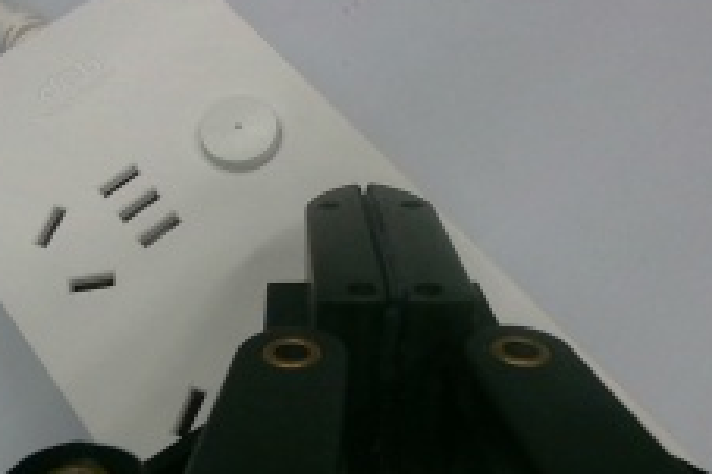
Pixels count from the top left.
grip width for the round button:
1.5cm.
